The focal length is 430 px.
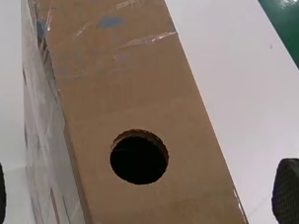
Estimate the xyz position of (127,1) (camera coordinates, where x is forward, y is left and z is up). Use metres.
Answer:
(0.171, 0.009, 0.042)

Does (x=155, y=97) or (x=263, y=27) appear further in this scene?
(x=263, y=27)

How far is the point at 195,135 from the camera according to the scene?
0.149 meters

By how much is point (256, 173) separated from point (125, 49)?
0.270 meters

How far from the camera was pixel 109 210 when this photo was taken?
12.8 cm

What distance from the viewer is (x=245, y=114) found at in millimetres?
422

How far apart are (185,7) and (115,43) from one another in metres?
0.314

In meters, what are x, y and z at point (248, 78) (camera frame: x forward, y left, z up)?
(0.441, -0.098, 0.032)

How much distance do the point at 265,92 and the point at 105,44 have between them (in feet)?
1.005

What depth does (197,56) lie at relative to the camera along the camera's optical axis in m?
0.439

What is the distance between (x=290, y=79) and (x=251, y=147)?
9.2cm

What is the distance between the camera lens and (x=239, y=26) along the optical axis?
466 millimetres

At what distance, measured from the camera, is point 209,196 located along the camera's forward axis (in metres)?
0.139

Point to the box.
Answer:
(141, 159)

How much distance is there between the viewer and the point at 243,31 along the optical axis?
46.4 cm

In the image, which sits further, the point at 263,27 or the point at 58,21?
the point at 263,27

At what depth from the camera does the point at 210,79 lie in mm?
430
